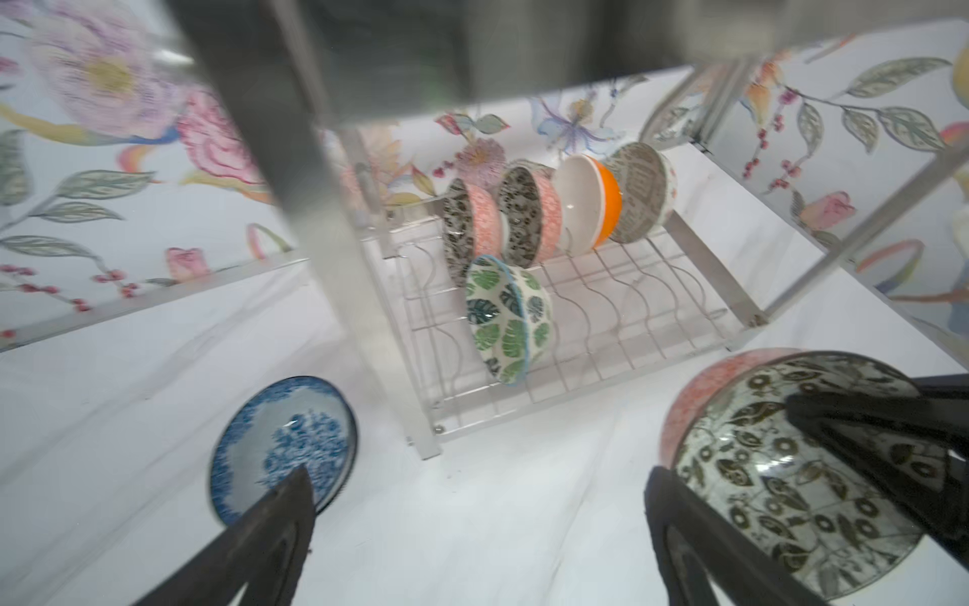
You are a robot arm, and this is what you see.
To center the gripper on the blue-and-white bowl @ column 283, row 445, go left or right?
left
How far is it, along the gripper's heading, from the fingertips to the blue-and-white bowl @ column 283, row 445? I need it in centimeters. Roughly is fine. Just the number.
17
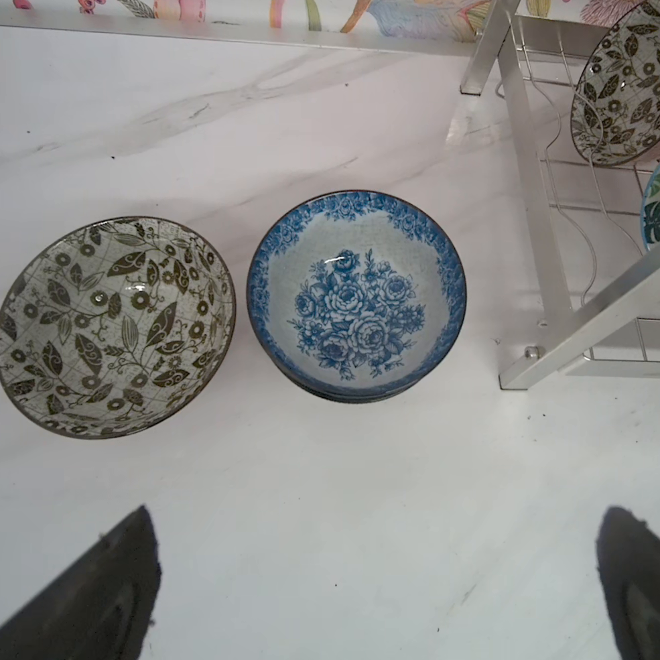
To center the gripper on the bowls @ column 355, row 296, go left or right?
left
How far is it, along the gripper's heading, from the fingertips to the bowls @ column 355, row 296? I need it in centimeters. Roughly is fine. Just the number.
19
